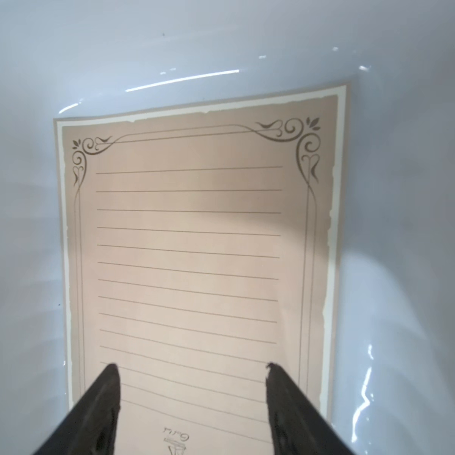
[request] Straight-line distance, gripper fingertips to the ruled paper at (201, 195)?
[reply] 9.2 cm
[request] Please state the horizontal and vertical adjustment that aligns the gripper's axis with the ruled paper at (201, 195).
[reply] right: 0.4 cm, up: 3.6 cm
